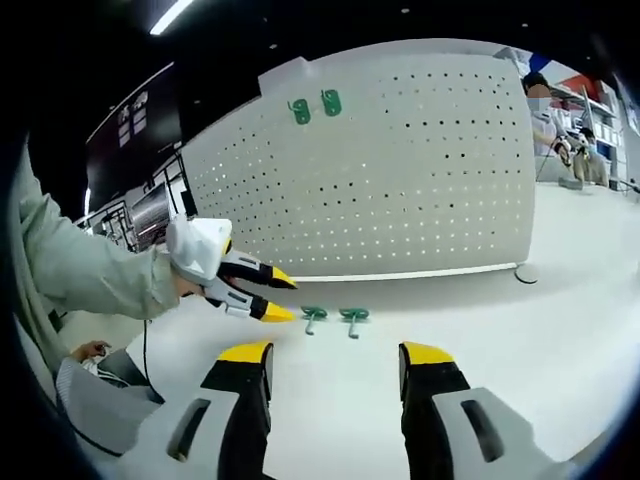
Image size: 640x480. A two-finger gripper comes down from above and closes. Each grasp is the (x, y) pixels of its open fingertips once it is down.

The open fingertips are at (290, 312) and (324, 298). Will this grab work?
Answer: No

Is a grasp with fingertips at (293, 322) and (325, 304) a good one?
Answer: Yes

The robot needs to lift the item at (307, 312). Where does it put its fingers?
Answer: [[296, 315], [334, 316]]

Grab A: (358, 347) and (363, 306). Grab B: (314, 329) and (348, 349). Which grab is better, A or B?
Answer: A

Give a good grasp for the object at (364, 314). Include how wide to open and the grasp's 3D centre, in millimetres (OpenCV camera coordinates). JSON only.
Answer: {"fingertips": [[332, 315], [379, 319]], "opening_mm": 73, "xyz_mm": [34, 106, 302]}

